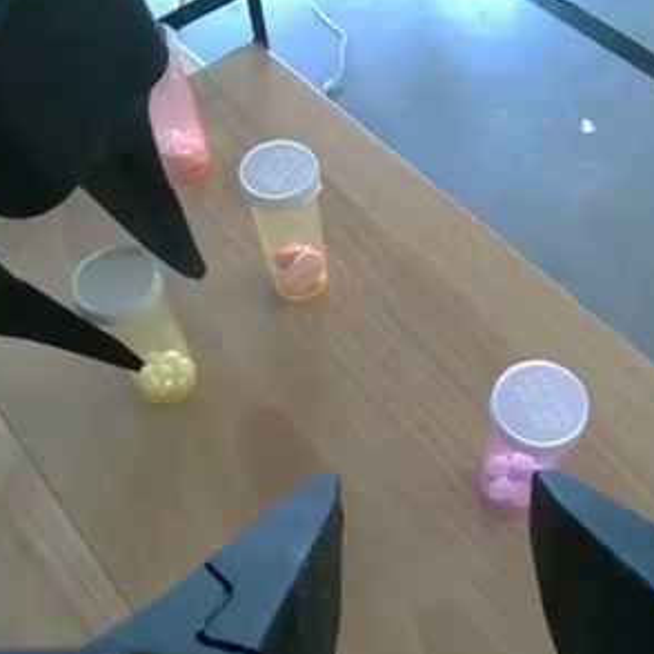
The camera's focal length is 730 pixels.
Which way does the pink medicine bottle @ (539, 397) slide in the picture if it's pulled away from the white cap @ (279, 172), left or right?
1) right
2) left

1

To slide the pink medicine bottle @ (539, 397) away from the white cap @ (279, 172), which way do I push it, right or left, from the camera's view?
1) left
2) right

2

